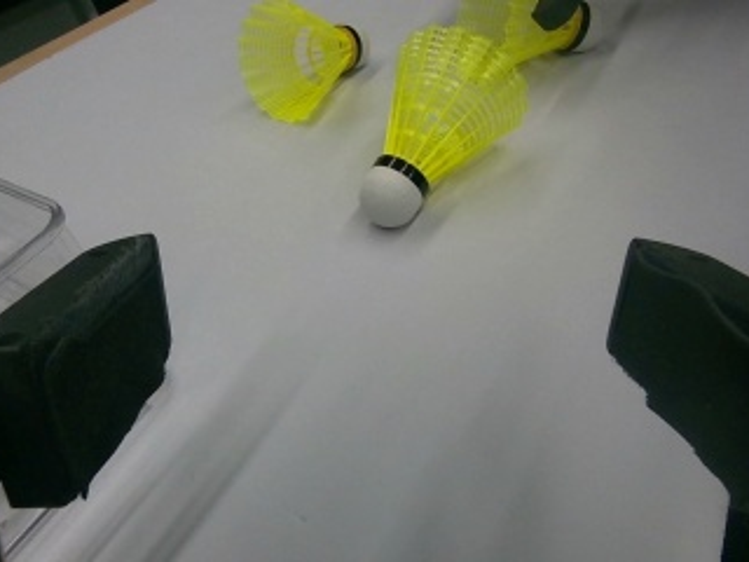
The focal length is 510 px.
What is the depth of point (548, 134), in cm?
25.6
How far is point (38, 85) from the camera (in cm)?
38.5
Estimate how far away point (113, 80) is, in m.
0.372
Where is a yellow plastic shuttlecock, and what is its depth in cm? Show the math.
Pixel: (300, 52)
Opposite edges: (240, 41), (332, 81)
Size in the image = √((332 − 240)² + (81 − 41)²) = 100 px
True size ≈ 5.6 cm
Depth = focal length × true size ÷ size in the image = 510 × 5.6 ÷ 100 = 28.6 cm
